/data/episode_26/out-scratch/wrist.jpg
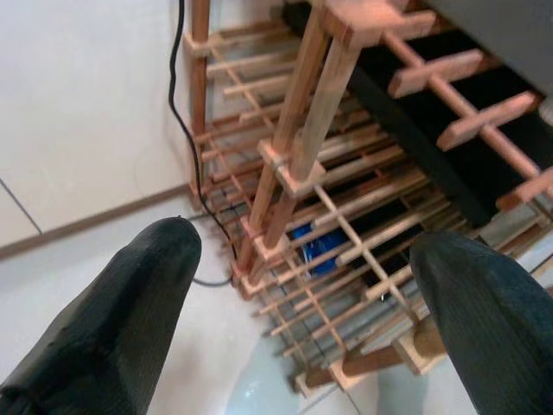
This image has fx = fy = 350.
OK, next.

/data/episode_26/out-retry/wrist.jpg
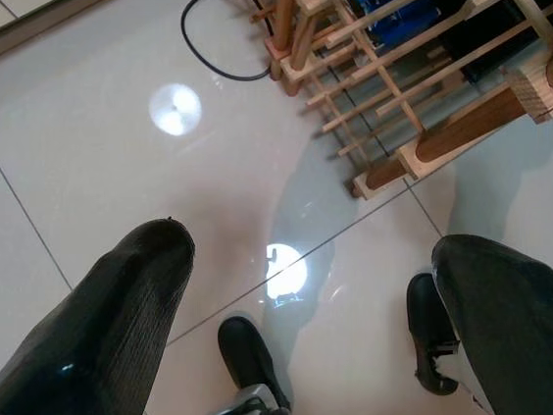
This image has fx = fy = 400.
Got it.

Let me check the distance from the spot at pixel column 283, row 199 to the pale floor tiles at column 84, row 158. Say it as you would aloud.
thirty-four centimetres

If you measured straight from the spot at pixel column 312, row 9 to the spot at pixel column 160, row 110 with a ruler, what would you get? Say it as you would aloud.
thirty-six centimetres

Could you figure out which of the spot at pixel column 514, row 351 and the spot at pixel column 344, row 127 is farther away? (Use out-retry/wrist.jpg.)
the spot at pixel column 344, row 127

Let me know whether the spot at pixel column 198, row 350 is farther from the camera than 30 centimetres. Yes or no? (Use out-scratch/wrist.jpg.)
yes

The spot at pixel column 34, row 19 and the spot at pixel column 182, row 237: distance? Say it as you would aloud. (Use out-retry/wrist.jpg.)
seventy-four centimetres

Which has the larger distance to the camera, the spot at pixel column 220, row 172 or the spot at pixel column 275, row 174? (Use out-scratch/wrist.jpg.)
the spot at pixel column 220, row 172

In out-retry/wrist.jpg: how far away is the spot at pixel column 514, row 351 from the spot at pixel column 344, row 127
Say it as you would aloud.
sixty-three centimetres

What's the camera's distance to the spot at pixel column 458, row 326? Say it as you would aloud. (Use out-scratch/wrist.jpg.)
eight centimetres

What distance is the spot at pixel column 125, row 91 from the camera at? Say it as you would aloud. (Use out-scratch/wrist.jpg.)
forty-eight centimetres

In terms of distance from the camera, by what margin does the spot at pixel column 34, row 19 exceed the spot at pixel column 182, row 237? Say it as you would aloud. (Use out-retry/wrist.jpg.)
fifty-six centimetres

